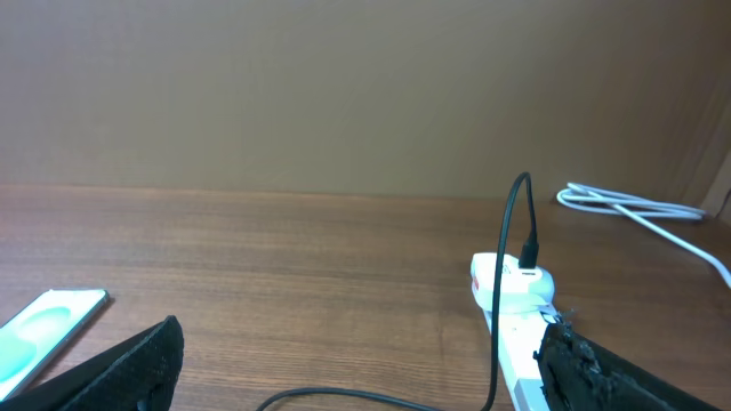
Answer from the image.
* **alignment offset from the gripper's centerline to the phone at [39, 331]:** 293 mm to the left; 171 mm down
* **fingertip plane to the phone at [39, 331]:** 180 mm
